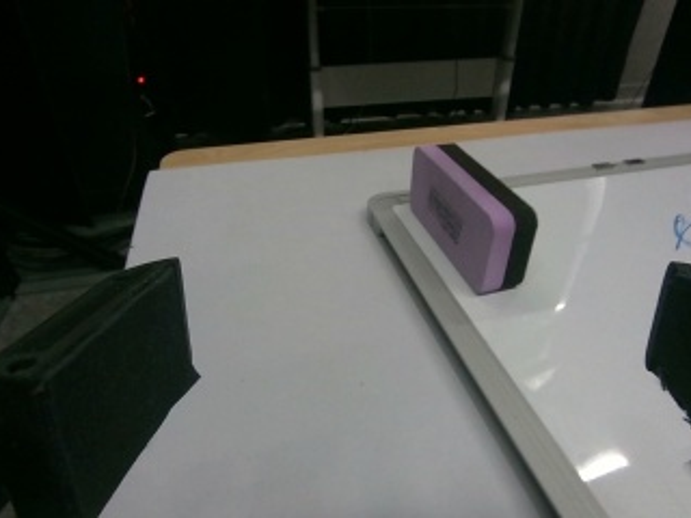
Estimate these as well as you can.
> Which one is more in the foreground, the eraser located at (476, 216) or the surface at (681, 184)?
the eraser located at (476, 216)
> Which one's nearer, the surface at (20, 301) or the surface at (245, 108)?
the surface at (20, 301)
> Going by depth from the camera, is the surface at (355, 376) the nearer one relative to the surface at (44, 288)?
yes
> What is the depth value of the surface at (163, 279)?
~8.2 centimeters
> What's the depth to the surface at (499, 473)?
~18.7 centimeters
